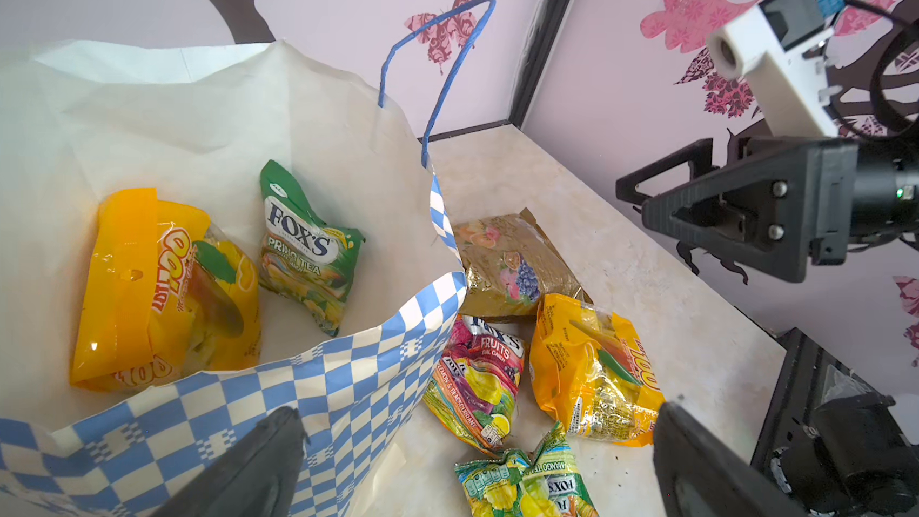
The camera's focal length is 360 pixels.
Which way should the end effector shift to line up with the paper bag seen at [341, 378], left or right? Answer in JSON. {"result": "left"}
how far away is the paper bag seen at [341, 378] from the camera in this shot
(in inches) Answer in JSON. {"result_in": 6.3}
